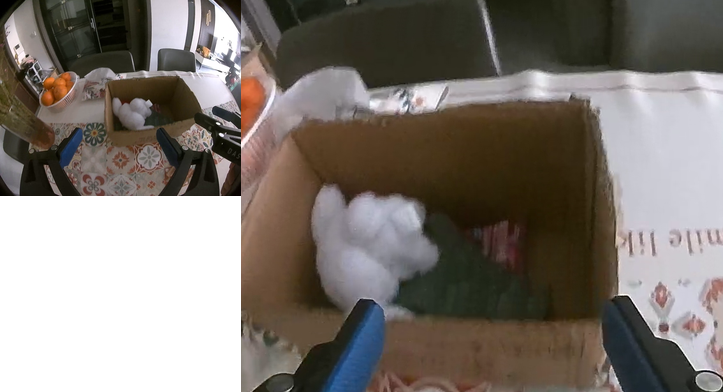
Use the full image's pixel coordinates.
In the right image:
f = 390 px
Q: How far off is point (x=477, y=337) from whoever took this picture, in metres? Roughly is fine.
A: about 0.17 metres
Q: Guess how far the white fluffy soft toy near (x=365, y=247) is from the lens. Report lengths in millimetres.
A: about 261 millimetres
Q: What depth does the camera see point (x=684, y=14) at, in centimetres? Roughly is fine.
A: about 46 centimetres
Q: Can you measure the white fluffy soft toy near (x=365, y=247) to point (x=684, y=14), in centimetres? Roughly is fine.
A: about 51 centimetres
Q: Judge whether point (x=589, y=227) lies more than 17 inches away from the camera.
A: no
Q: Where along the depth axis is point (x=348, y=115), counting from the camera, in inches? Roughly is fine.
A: about 17 inches
